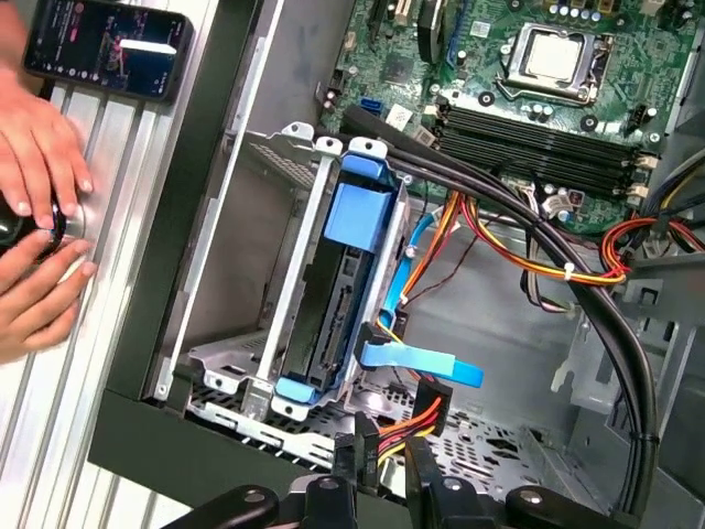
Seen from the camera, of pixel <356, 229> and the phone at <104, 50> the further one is the phone at <104, 50>.
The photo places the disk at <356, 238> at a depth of 19.5 centimetres.
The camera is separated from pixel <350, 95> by 34.4 centimetres.
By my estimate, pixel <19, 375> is 40.6 centimetres from the camera.
